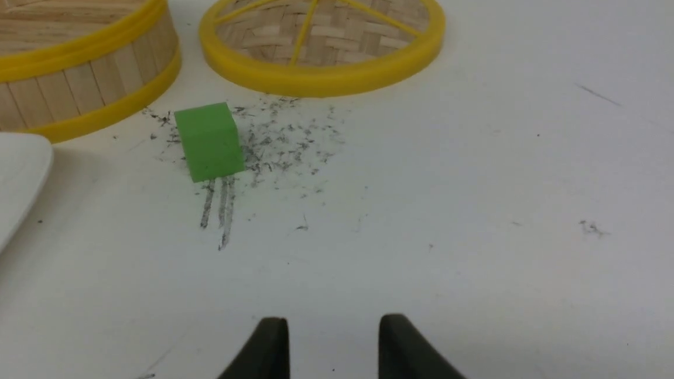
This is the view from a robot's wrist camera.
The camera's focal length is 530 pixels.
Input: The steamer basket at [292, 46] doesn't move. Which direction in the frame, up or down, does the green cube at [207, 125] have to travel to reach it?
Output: Up.
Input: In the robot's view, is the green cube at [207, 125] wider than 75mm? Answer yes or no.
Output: No.
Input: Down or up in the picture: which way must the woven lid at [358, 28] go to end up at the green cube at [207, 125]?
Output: Down.
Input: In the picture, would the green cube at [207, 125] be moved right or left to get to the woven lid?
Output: Right.
